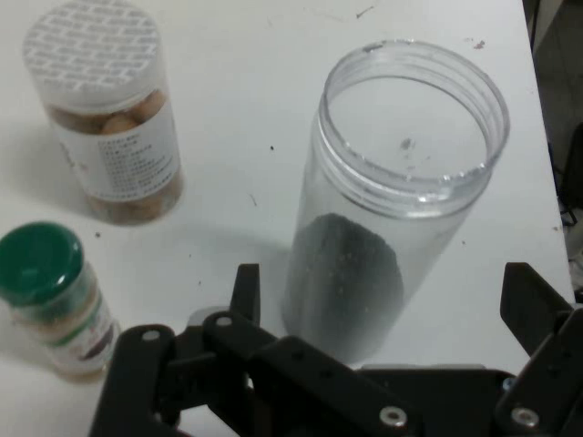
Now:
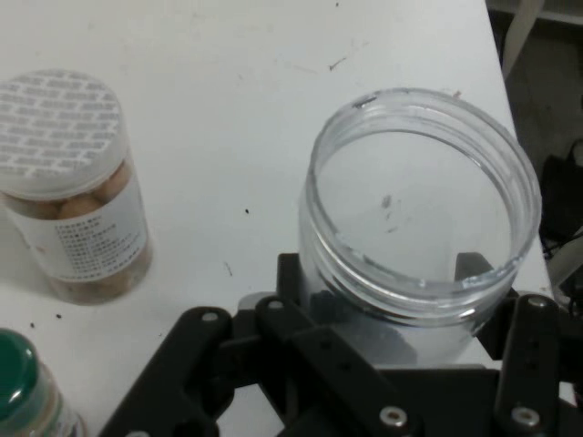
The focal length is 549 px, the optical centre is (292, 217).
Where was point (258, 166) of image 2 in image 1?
[284, 107]
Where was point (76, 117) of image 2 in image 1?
[119, 41]
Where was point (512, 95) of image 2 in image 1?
[544, 63]
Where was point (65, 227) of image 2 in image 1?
[106, 143]
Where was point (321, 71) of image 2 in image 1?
[348, 19]
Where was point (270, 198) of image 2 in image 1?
[294, 138]
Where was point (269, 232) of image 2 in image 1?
[292, 168]
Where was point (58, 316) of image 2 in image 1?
[97, 235]
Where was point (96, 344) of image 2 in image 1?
[131, 260]
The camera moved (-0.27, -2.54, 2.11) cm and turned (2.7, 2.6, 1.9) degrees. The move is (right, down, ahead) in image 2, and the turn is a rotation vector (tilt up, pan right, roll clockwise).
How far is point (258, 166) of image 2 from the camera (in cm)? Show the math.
Match in image 1: (284, 107)
Lens distortion: small
With the camera's turn undone = (284, 107) rotated by (-2.7, -2.6, -1.9) degrees = (256, 134)
Disparity in y = 134 - 166 = -32 px
Pixels from centre = 134 - 217 = -83 px
Depth = (focal length · move down - pixels from centre · move ahead) / disparity = (549 · (-2.54) - (-83) · 2.11) / (-32) = (-1394.46 - (-175.13)) / (-32) = -1219.33 / (-32) = 38.1 cm
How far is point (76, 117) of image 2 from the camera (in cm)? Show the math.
Match in image 1: (119, 41)
Lens distortion: small
With the camera's turn undone = (119, 41) rotated by (-2.7, -2.6, -1.9) degrees = (88, 73)
Disparity in y = 73 - 117 = -44 px
Pixels from centre = 73 - 217 = -144 px
Depth = (focal length · move down - pixels from centre · move ahead) / disparity = (549 · (-2.54) - (-144) · 2.11) / (-44) = (-1394.46 - (-303.84)) / (-44) = -1090.62 / (-44) = 24.8 cm
